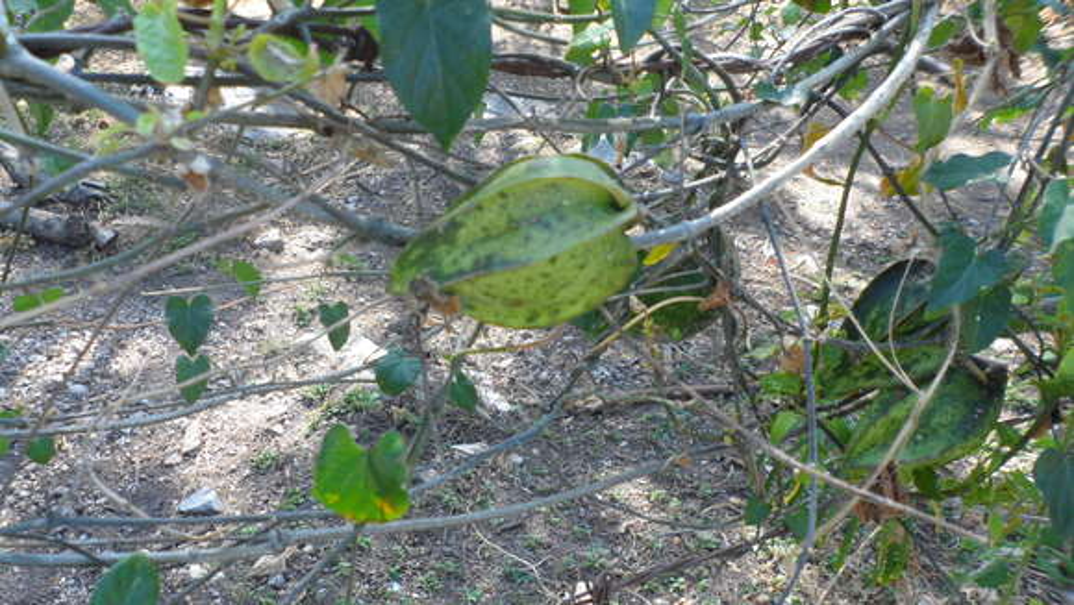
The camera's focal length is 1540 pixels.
Actual length of the green seed pod near (526,245), please. I need it in cm. Answer: About 10.1 cm.
Measure the straight-line distance from the yellowing leaf near (362,478) to the green seed pod near (526,245). I need it in cm. Answer: About 11.9 cm.
teleop here, will the yellowing leaf near (362,478) fit between the pads at 6 cm open? (Y/N) Answer: Y.
